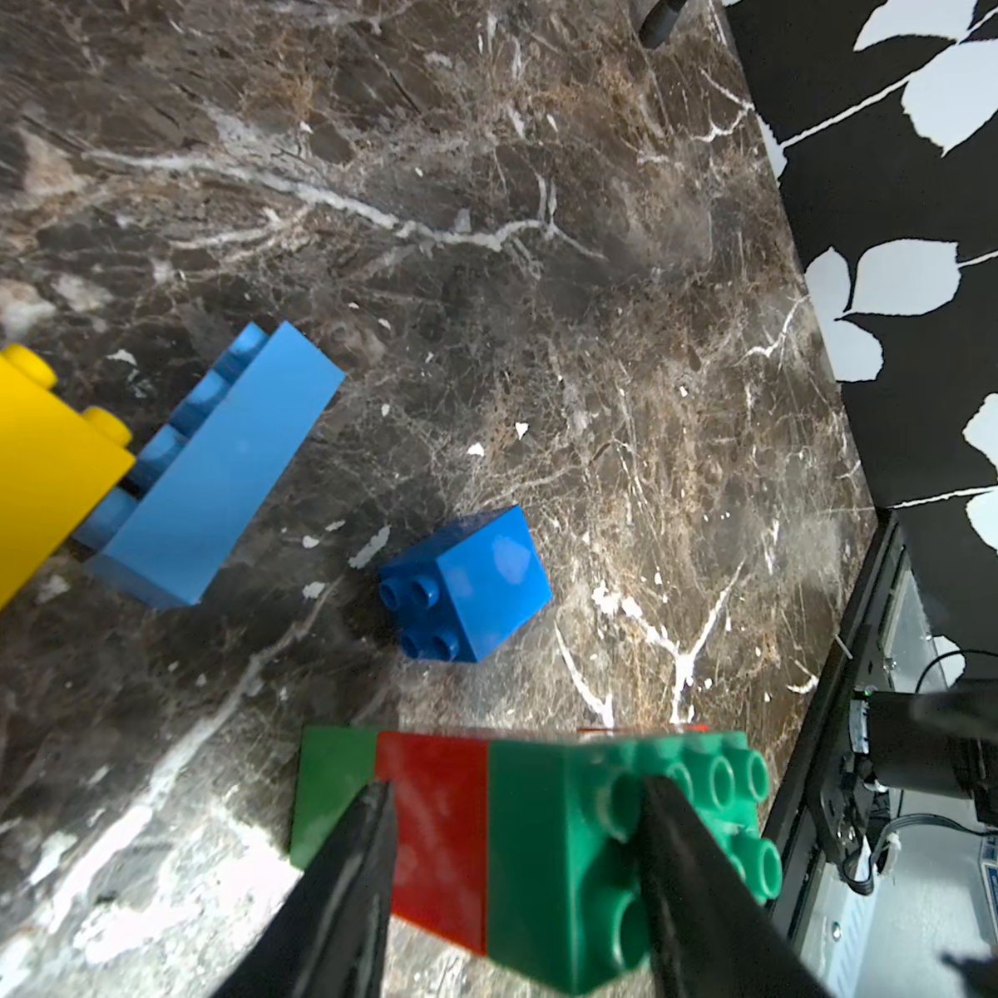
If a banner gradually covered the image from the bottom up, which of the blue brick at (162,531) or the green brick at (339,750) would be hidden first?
the green brick

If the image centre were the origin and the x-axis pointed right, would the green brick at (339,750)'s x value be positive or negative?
negative

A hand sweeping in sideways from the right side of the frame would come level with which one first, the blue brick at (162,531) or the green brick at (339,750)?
the green brick

